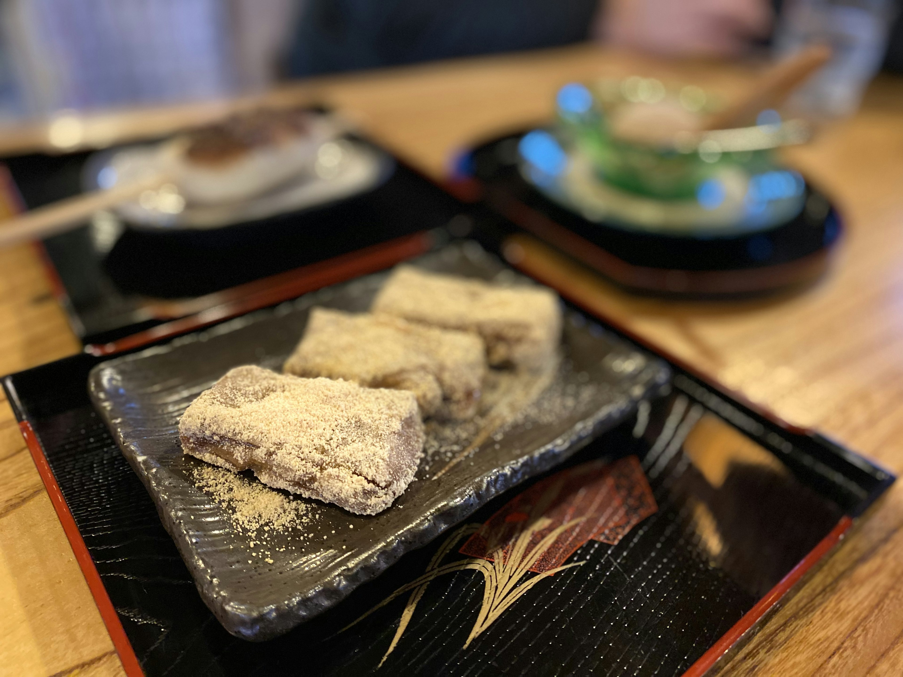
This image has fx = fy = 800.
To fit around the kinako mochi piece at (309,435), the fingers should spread 3 centimetres.
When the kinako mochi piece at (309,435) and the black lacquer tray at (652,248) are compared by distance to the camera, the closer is the kinako mochi piece.
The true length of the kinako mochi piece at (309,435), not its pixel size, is 7 centimetres.
